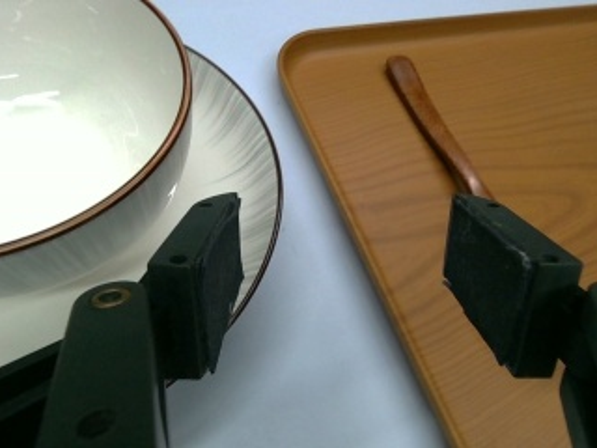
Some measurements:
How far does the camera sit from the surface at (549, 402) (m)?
0.161 metres
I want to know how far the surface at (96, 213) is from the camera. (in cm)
9.7 centimetres
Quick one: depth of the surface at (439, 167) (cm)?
21.3 centimetres
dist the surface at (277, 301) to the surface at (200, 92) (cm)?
10.2 centimetres
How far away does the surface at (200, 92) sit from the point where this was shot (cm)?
19.0 centimetres
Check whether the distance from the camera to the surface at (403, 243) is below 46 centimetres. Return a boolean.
True
